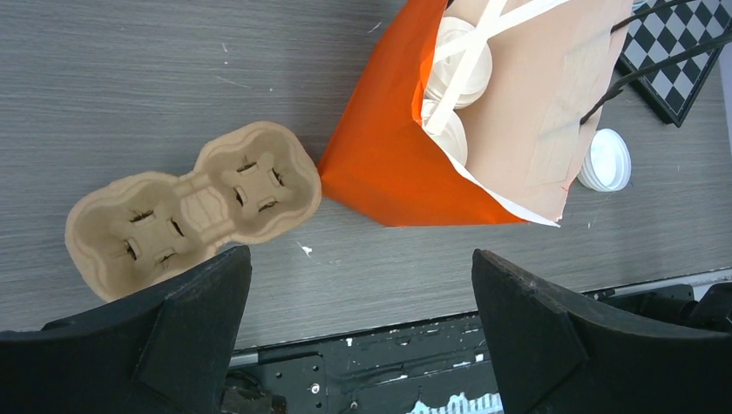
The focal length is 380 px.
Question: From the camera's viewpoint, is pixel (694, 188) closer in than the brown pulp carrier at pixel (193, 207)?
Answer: No

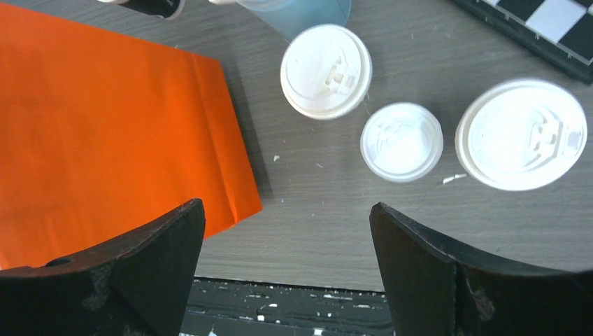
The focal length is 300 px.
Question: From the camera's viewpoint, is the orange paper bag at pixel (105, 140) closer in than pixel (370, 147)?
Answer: Yes

